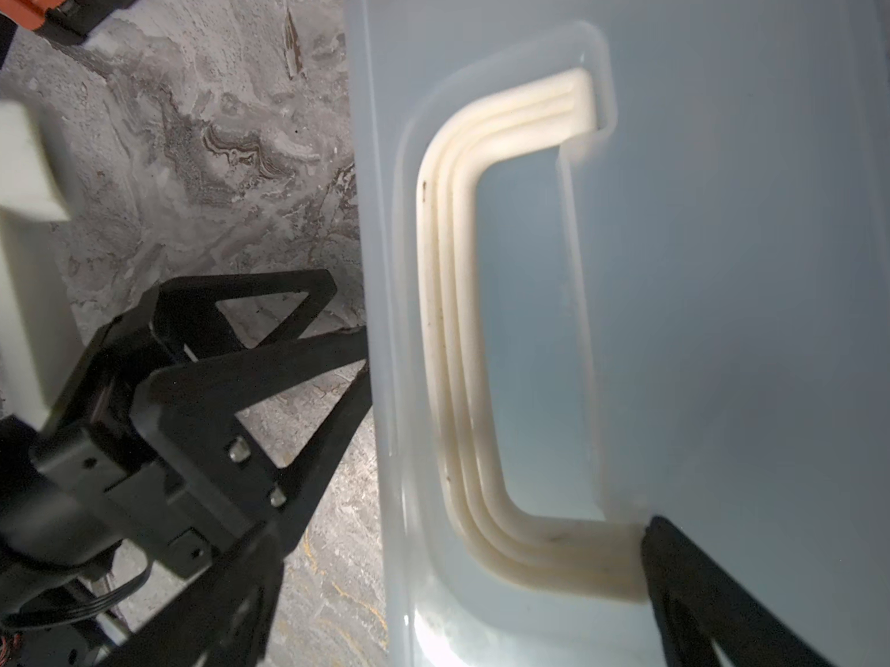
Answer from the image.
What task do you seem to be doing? Handling a plastic container by its handle
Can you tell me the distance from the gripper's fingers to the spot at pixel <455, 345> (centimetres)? about 4.7 cm
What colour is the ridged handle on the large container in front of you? The handle is cream or off-white.
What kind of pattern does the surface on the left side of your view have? It has a swirling, marble-like pattern with veins.
